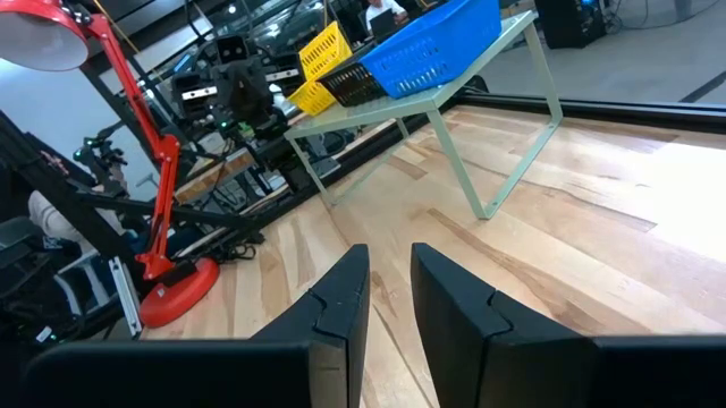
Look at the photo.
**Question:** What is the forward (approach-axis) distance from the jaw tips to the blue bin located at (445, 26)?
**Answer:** 31 cm

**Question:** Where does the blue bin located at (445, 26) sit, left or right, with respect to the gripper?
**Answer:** Right

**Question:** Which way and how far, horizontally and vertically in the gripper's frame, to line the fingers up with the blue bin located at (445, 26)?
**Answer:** Right by 7 cm / up by 9 cm

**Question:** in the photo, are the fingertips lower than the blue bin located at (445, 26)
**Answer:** Yes

